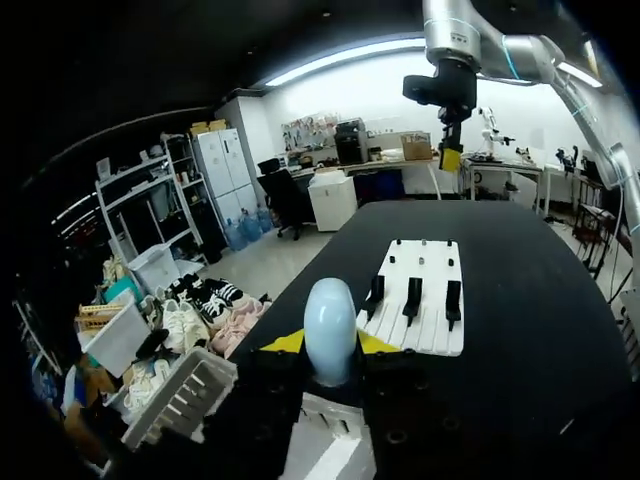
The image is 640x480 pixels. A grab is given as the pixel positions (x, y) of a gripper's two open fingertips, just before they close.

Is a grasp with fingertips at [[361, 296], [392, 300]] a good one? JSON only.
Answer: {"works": true}

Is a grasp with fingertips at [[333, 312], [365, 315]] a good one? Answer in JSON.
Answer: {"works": false, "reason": "finger_hits_object"}

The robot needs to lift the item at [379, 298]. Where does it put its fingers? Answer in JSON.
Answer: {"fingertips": [[362, 300], [387, 304]]}

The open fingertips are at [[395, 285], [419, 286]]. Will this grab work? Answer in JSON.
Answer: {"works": false, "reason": "slips"}

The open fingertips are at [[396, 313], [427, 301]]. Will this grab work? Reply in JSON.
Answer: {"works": true}

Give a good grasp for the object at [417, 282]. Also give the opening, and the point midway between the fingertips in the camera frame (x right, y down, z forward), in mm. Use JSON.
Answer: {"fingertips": [[399, 305], [426, 308]], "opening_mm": 41, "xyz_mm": [115, 80, 286]}

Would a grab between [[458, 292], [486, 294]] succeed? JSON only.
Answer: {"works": false, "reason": "finger_hits_object"}

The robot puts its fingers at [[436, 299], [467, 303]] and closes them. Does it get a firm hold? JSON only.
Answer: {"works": true}

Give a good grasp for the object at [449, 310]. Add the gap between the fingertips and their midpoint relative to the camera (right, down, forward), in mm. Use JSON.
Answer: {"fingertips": [[438, 309], [465, 310]], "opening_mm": 42, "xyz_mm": [166, 82, 258]}

